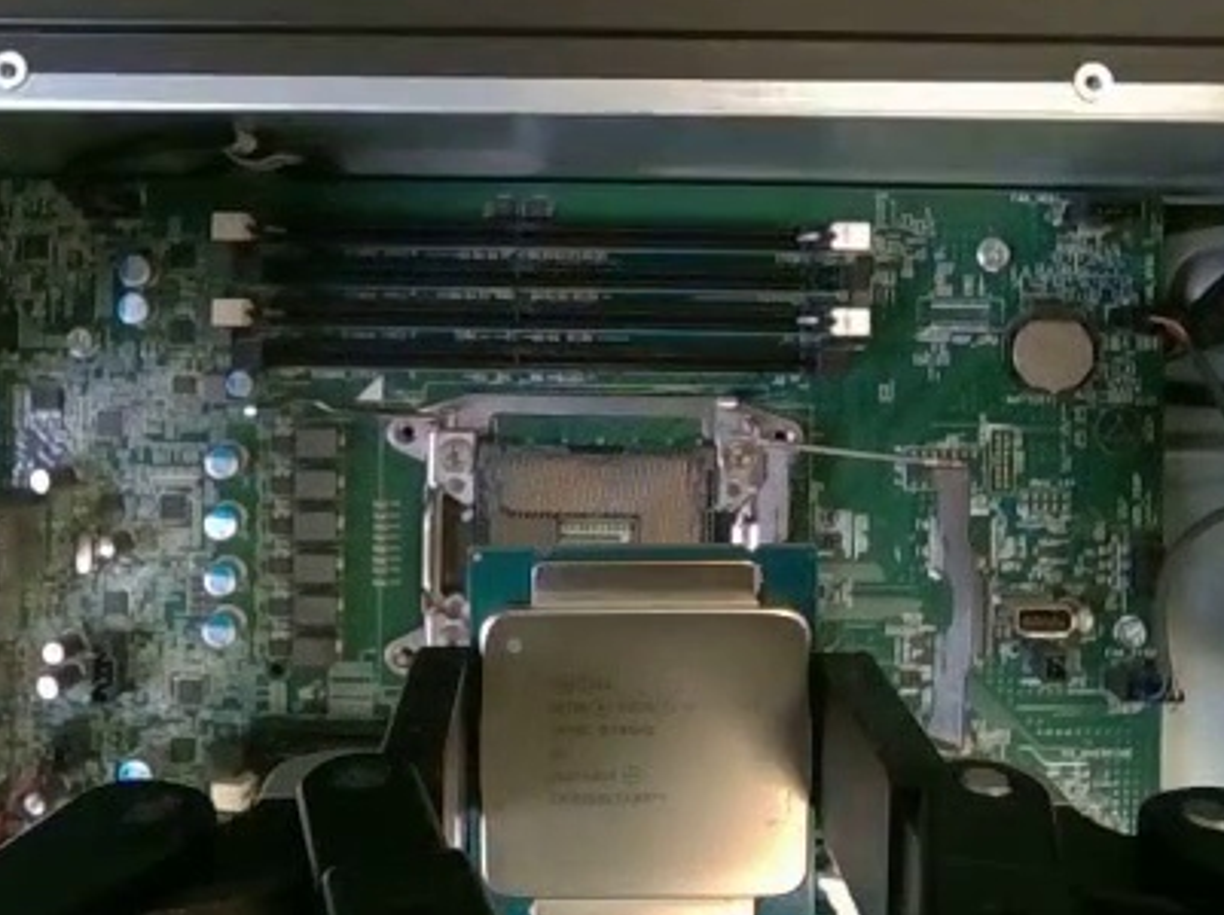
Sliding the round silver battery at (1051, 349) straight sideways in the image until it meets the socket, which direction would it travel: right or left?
Left.
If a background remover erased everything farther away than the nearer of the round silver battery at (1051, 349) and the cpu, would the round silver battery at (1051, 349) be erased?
Yes.
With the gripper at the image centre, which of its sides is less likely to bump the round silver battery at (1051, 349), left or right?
Left.
